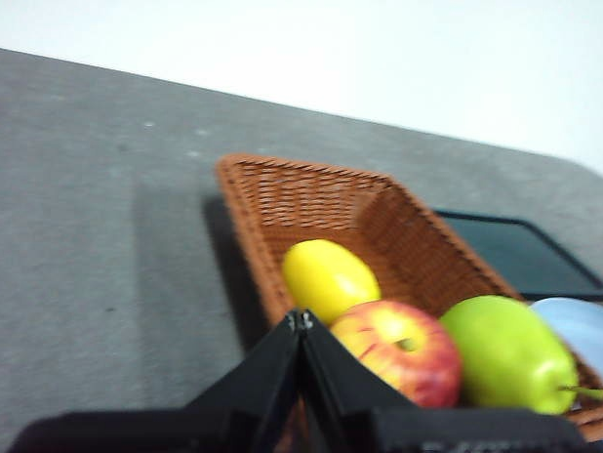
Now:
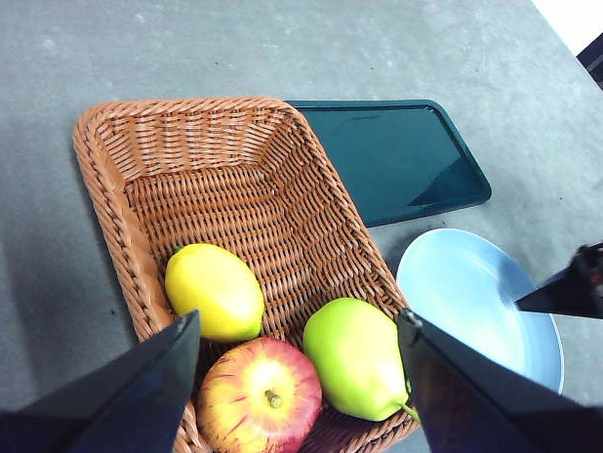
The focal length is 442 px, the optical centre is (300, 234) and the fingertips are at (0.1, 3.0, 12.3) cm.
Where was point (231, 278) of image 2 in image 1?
[348, 265]
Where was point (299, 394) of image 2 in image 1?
[433, 345]
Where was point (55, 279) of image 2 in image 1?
[175, 282]
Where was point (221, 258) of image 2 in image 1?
[338, 250]
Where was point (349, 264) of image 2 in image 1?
[470, 292]
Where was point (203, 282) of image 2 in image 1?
[322, 262]
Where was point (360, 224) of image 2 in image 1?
[476, 255]
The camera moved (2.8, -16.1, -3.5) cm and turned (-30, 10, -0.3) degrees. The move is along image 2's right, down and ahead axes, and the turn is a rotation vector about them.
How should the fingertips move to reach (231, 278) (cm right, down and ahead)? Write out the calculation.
Match in image 1: (348, 265)
Lens distortion: small
Corrected for the turn = (348, 265) rotated by (30, -10, 0.3) degrees = (270, 18)
Parallax in y = 18 − 278 = -260 px
Pixels from centre = 18 − 234 = -216 px
Depth = (focal length × move down − pixels from centre × move ahead) ÷ parallax = (442 × (-16.1) − (-216) × (-3.5)) ÷ (-260) = (-7116.2 − 756) ÷ (-260) = -7872.2 ÷ (-260) = 30.3 cm
Right of the camera = (x − centre x) × depth ÷ focal length = (231 − 300) × 30.3 ÷ 442 = -4.7 cm
Down from the camera = (y − centre y) × depth ÷ focal length = (278 − 234) × 30.3 ÷ 442 = 3.0 cm
Offset = (right, down, depth) − fingertips = (-4.7, 3.0, 30.3) − (0.1, 3.0, 12.3) = (-4.8, 0.0, 18.0) cm
Would closing now pinch that exact spot? no
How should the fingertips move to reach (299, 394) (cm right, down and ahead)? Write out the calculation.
Match in image 1: (433, 345)
Lens distortion: small
Corrected for the turn = (433, 345) rotated by (30, -10, 0.3) degrees = (351, 108)
Parallax in y = 108 − 394 = -286 px
Pixels from centre = 108 − 234 = -126 px
Depth = (focal length × move down − pixels from centre × move ahead) ÷ parallax = (442 × (-16.1) − (-126) × (-3.5)) ÷ (-286) = (-7116.2 − 441) ÷ (-286) = -7557.2 ÷ (-286) = 26.4 cm
Right of the camera = (x − centre x) × depth ÷ focal length = (299 − 300) × 26.4 ÷ 442 = -0.1 cm
Down from the camera = (y − centre y) × depth ÷ focal length = (394 − 234) × 26.4 ÷ 442 = 9.6 cm
Offset = (right, down, depth) − fingertips = (-0.1, 9.6, 26.4) − (0.1, 3.0, 12.3) = (-0.2, 6.6, 14.1) cm
Would closing now pinch that exact spot? no
